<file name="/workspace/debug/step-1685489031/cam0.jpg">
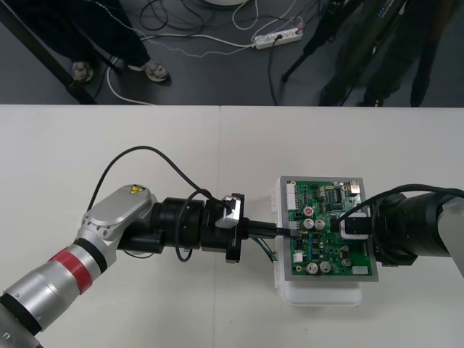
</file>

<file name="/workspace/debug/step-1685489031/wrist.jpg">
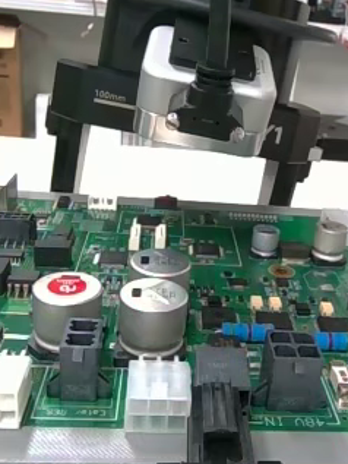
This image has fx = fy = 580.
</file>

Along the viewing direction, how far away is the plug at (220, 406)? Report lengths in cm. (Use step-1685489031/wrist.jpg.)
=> approx. 12.3 centimetres
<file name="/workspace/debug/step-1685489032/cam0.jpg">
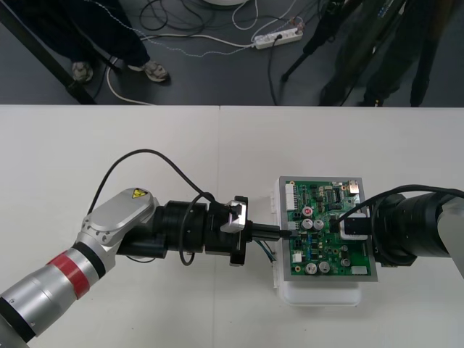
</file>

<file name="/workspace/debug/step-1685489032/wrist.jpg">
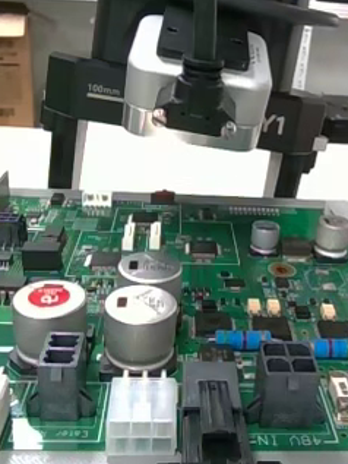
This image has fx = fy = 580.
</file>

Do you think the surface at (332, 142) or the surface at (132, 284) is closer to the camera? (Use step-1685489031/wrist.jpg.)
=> the surface at (132, 284)
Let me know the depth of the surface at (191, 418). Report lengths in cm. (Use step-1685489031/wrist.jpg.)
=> approx. 12.3 centimetres
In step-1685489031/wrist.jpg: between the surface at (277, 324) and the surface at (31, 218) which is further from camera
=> the surface at (31, 218)
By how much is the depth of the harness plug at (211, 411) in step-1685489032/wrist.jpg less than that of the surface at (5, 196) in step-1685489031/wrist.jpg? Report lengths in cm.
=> 12.4 centimetres
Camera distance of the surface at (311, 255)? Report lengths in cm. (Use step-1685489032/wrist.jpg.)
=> approx. 21.4 centimetres
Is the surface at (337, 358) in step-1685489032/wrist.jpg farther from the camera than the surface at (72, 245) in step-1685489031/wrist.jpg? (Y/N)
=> N
